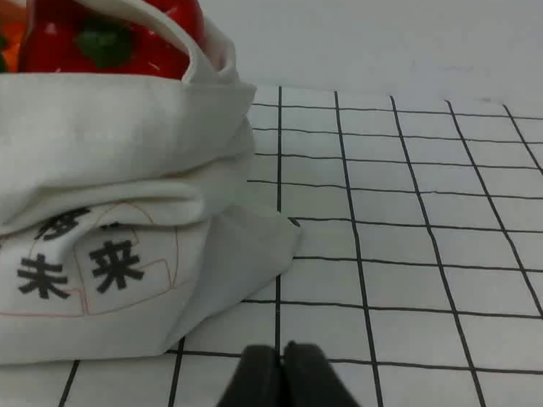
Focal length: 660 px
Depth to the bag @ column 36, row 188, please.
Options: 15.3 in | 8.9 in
8.9 in
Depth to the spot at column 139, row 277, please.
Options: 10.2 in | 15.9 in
10.2 in
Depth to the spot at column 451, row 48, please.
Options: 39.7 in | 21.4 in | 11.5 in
21.4 in
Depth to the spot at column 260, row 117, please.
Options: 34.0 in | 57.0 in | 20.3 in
20.3 in
